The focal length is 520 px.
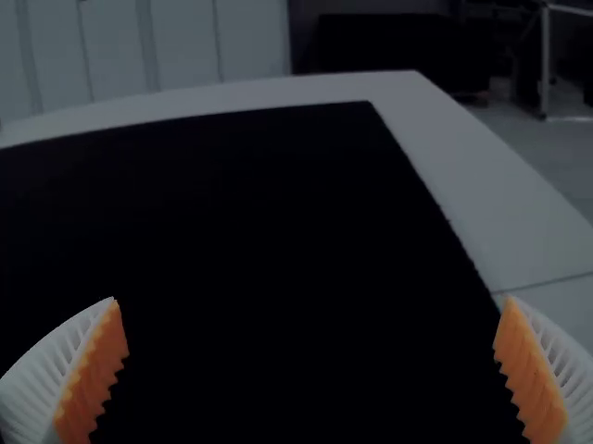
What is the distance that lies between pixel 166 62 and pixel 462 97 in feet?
6.70

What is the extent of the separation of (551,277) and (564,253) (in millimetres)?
51

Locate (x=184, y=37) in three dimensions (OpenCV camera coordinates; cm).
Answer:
(-80.6, -132.4, 318.1)

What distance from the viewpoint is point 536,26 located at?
2.76m

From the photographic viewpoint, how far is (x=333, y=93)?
3.139ft

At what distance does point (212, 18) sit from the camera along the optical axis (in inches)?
123.25

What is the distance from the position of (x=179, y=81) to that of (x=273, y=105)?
8.895 ft

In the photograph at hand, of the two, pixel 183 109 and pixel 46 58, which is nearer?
pixel 183 109

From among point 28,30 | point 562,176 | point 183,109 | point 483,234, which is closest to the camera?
point 483,234

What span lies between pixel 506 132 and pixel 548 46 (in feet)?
2.16

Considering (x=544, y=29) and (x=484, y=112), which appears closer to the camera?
(x=544, y=29)

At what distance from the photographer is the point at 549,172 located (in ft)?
7.63

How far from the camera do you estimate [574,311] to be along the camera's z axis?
0.39 metres

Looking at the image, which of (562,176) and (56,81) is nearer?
(562,176)

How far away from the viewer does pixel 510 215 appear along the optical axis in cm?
53.7

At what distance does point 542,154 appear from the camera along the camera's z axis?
2512 millimetres

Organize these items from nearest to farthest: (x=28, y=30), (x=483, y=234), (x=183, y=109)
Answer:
(x=483, y=234), (x=183, y=109), (x=28, y=30)

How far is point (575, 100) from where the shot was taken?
3.39m

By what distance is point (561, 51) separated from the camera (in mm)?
2776

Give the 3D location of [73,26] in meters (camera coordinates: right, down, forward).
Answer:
(-1.632, -1.462, 3.007)

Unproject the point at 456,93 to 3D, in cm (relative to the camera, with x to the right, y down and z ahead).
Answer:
(97.9, -88.4, 305.1)

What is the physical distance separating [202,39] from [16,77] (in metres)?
1.51

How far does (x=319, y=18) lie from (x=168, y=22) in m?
1.09
